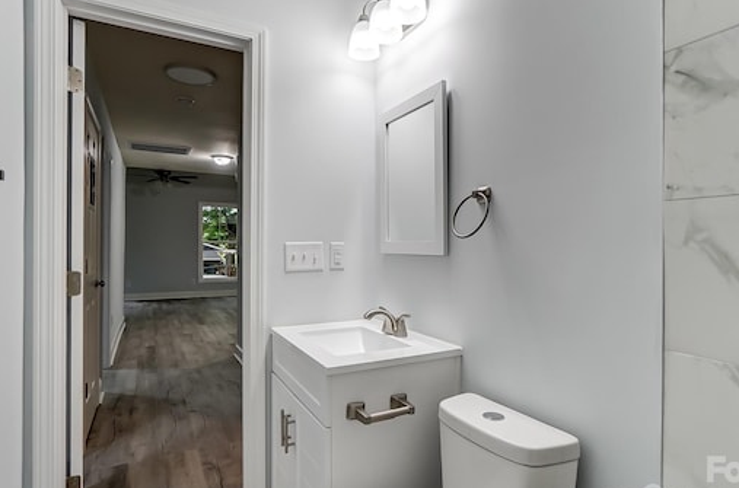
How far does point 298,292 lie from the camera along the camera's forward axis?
1.96 metres

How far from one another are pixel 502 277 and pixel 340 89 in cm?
120

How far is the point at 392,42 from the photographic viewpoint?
1.82 meters

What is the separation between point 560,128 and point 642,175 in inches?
10.5

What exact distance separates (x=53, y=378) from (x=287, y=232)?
96 centimetres

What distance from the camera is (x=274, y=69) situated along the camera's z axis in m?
1.90

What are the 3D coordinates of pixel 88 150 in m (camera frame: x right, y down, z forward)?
(-1.57, -0.52, 2.58)

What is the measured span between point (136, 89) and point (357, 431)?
3.54m

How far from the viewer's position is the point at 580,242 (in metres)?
1.06

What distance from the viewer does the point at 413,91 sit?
180cm

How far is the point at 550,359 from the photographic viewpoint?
1155mm

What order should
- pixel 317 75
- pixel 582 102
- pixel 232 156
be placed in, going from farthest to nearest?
1. pixel 232 156
2. pixel 317 75
3. pixel 582 102

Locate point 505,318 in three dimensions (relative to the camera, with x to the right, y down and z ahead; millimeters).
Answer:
(402, 219, 1310)

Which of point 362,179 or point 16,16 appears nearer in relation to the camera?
point 16,16

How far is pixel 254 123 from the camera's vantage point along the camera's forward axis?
187cm

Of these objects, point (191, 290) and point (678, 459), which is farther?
point (191, 290)

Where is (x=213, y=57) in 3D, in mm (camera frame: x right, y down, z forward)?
(-1030, -1240, 3000)

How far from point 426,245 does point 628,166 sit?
0.81 m

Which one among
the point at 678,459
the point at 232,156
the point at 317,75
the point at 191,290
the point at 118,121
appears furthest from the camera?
the point at 191,290

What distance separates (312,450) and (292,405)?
229mm

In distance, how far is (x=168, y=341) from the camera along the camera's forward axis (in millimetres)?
5479

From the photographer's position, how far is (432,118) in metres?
1.64

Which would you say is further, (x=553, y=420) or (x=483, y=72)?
(x=483, y=72)
